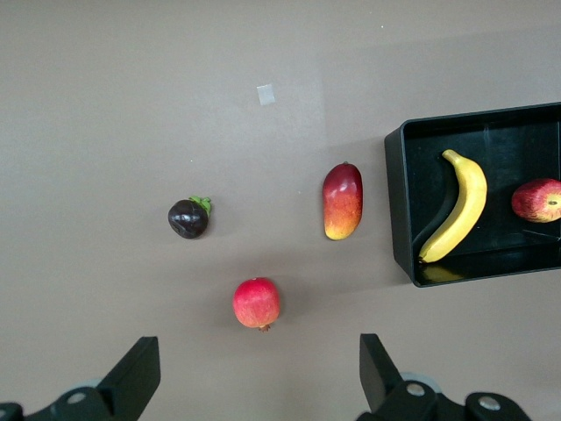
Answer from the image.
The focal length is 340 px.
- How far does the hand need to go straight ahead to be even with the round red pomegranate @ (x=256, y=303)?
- approximately 359 millimetres
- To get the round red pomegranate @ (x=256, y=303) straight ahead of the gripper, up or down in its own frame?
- down
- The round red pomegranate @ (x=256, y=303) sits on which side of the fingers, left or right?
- left
